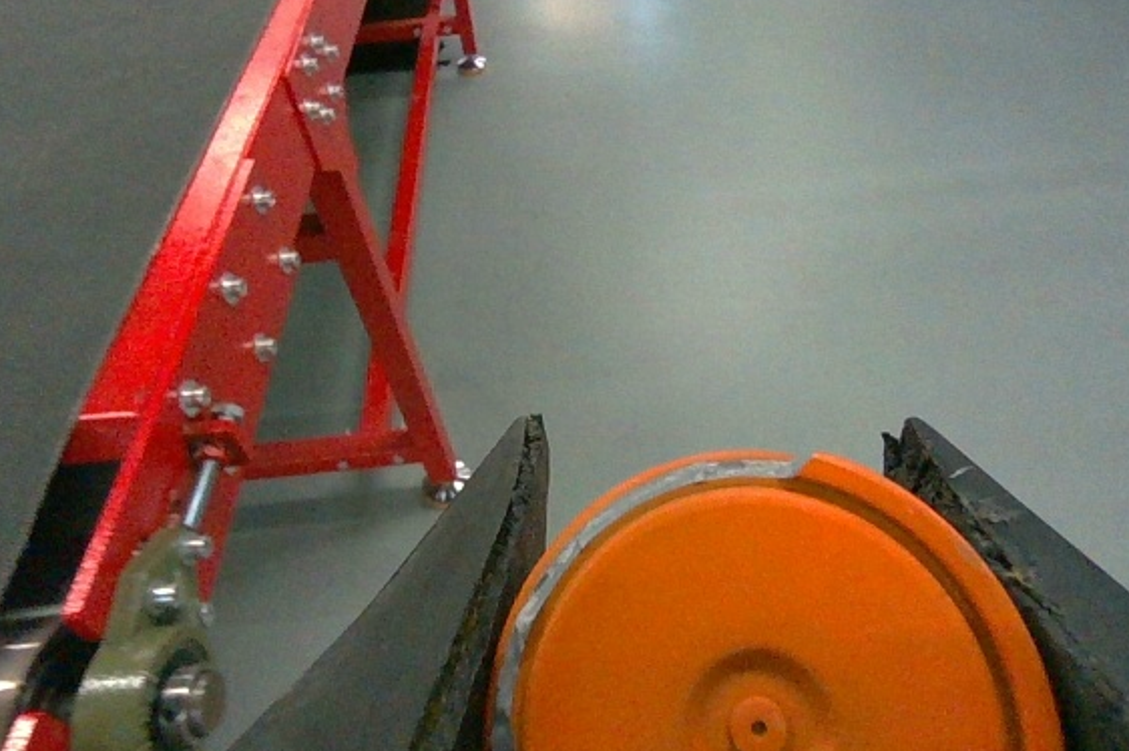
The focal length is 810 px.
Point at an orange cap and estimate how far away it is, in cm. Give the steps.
Position in the image: (772, 627)
Edge pixels: (513, 608), (1017, 608)
Apparent span = 1017 - 513 = 504 px
Actual span ≈ 4.2 cm
Depth = focal length × actual span / apparent span = 810 × 4.2 / 504 = 6.8 cm
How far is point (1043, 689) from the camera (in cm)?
6.4
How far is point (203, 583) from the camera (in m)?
0.39
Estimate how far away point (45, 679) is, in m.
0.32
